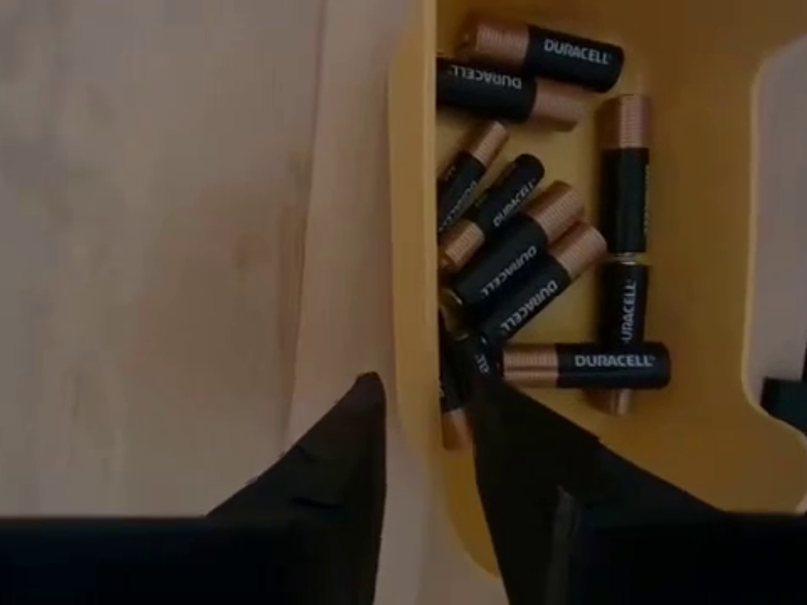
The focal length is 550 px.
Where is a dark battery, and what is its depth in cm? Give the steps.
Location: (587, 363)
Edge pixels: (501, 366), (669, 366)
Apparent span = 669 − 501 = 168 px
Real span ≈ 5.1 cm
Distance from the camera = focal length × real span ÷ apparent span = 550 × 5.1 ÷ 168 = 16.7 cm
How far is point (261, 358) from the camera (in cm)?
15.9
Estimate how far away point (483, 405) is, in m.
0.092
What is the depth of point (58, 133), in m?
0.140
